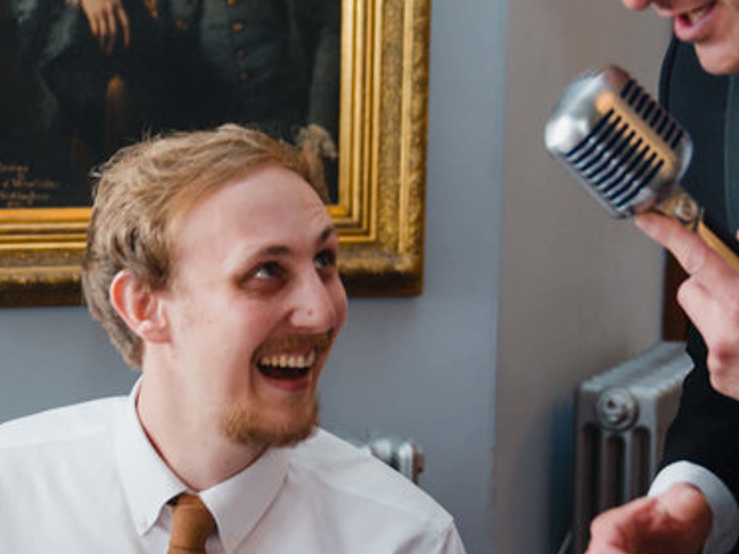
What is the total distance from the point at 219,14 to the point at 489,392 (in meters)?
0.78

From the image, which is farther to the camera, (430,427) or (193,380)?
(430,427)

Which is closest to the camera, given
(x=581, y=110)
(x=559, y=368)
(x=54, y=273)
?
(x=581, y=110)

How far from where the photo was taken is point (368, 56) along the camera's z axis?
254 cm

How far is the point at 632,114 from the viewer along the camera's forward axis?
1406 millimetres

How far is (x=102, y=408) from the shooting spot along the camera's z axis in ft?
6.49

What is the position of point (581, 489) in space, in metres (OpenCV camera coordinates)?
(0.40, 0.40, 2.90)

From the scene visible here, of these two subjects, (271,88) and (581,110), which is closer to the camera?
(581,110)

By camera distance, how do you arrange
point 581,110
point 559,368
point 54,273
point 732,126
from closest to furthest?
point 581,110 < point 732,126 < point 54,273 < point 559,368

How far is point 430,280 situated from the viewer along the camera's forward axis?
2.63 m

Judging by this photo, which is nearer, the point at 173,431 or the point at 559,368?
the point at 173,431

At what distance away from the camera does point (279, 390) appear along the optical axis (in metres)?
1.86

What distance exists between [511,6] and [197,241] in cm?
94

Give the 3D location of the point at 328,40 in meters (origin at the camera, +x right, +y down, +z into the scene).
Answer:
(-0.07, -0.38, 2.53)

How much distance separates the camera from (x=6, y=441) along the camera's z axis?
1.89m

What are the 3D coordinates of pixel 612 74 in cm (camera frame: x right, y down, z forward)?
(22, -18, 141)

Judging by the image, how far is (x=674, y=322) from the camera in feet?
13.0

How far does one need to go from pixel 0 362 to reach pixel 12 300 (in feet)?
0.36

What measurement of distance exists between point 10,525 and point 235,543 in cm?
28

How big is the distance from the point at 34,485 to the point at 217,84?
2.86 ft

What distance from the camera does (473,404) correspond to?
2.64 m

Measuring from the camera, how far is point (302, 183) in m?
1.97

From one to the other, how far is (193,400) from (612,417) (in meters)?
1.18
